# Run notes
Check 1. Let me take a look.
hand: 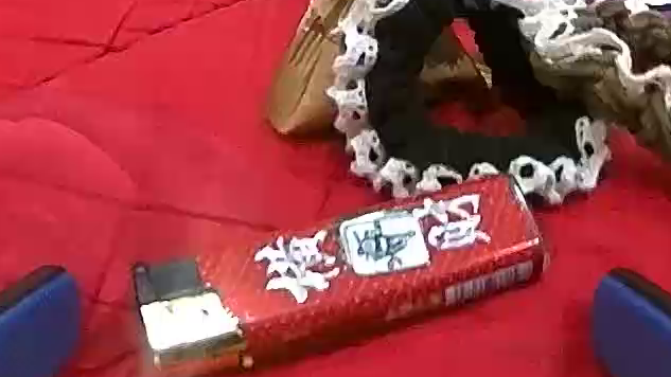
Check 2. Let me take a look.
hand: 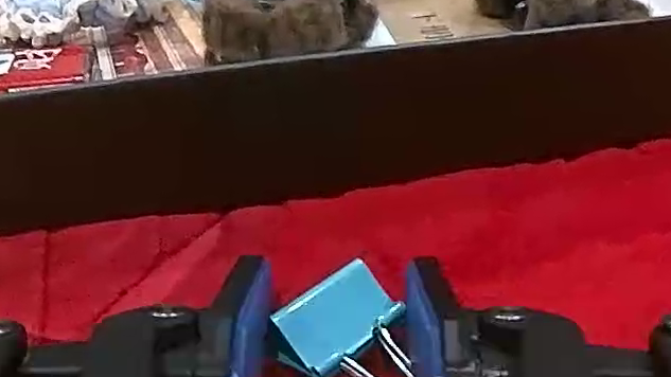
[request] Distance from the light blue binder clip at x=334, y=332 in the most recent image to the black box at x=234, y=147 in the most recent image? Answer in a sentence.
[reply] My estimate is 5.8 centimetres.
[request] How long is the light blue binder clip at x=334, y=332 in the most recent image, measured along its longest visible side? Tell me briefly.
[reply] Best guess, 2.4 centimetres.
